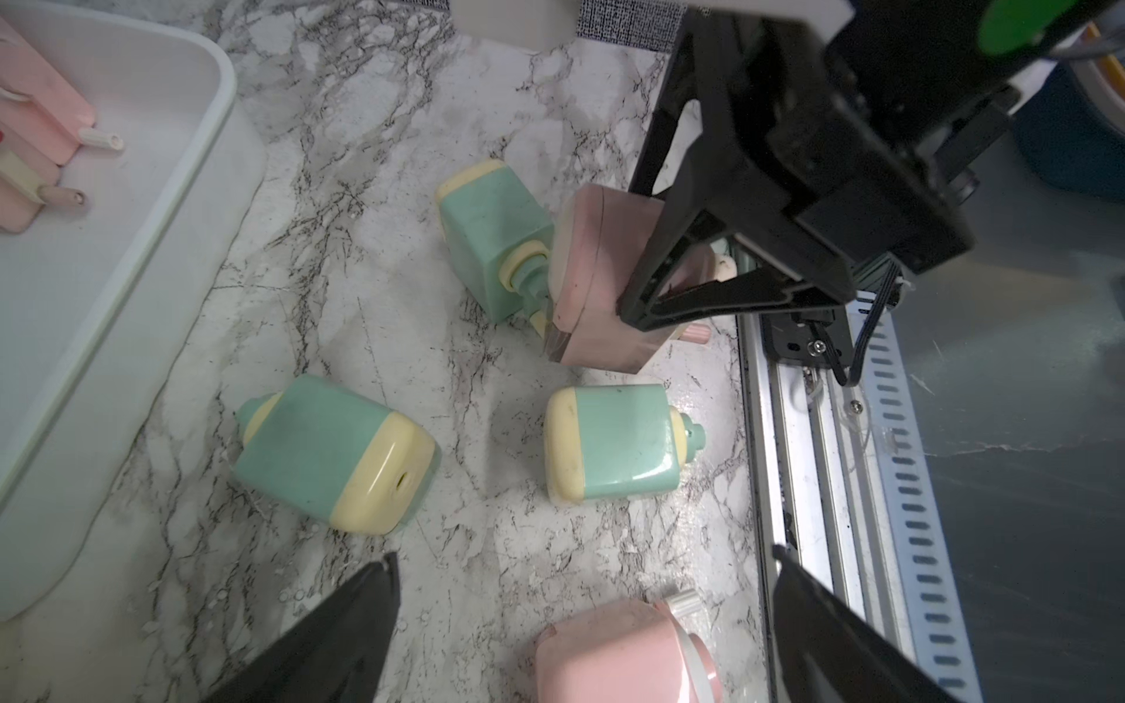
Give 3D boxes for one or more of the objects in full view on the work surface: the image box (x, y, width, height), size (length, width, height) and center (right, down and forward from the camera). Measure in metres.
- green and yellow bottle: [234, 375, 206, 160]; [0.083, 0.049, 0.078]; [-0.111, 0.052, 0.208] m

